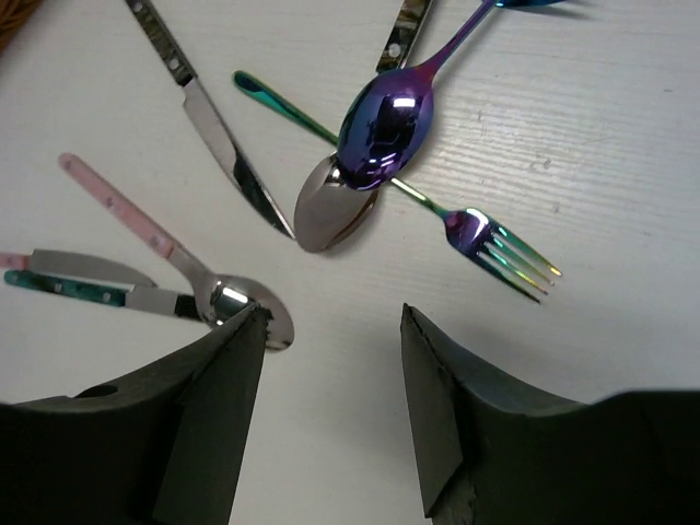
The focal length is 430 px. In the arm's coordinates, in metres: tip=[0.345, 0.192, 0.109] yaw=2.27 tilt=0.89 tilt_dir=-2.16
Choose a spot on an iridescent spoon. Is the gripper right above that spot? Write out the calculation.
Iridescent spoon: at (385, 128)
Spot straight below the gripper: (394, 292)
Gap right in the picture ≈ 0.001 m
Gap up in the picture ≈ 0.083 m
Picture right, in the arm's axes = (cos(yaw), sin(yaw)) = (cos(2.27), sin(2.27)) = (-0.644, 0.765)
Picture up, in the arm's axes = (-sin(yaw), cos(yaw)) = (-0.765, -0.644)
Move = gap right × picture right + gap up × picture up = 0.001 × (-0.644, 0.765) + 0.083 × (-0.765, -0.644) = (-0.064, -0.053) m
New position = tip + move = (0.345, 0.192) + (-0.064, -0.053) = (0.281, 0.139) m
Distance to move = √((-0.064)² + (-0.053)²) = 0.083 m
Lined up (within 0.02 m)? 0.083 ≥ 0.02, so no
